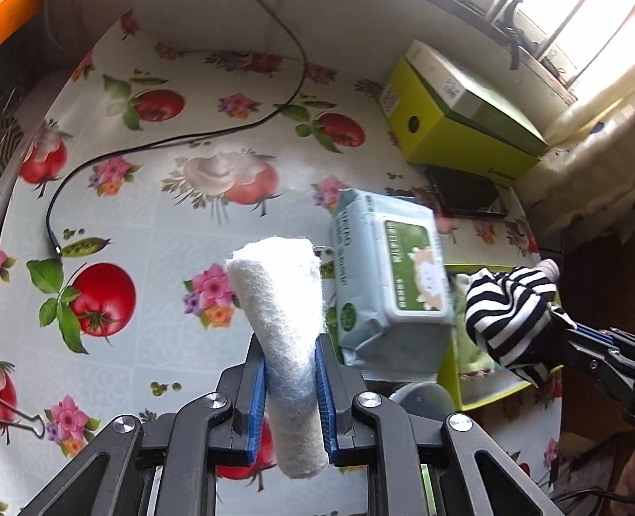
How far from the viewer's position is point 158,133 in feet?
0.950

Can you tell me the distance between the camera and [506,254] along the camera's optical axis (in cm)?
40.2

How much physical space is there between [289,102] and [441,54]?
0.803 ft

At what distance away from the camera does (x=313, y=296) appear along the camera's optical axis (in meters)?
0.117

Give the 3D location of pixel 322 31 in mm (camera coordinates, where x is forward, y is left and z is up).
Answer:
(362, -17, 346)

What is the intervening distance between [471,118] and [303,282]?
13.64 inches

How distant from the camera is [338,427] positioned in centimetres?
7.0

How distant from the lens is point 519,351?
10.7cm

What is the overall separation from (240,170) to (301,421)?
266 millimetres

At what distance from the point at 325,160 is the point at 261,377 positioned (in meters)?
0.301

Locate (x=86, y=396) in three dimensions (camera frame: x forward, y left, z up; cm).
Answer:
(17.2, 18.7, -11.4)

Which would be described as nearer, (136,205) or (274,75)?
(136,205)

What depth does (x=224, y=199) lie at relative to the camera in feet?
0.928

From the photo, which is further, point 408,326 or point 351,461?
point 408,326

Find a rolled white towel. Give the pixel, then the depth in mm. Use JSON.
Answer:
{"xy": [277, 301], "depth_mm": 103}

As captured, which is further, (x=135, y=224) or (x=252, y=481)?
(x=135, y=224)

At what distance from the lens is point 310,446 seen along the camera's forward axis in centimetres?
10.3

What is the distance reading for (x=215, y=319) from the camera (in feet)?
0.776
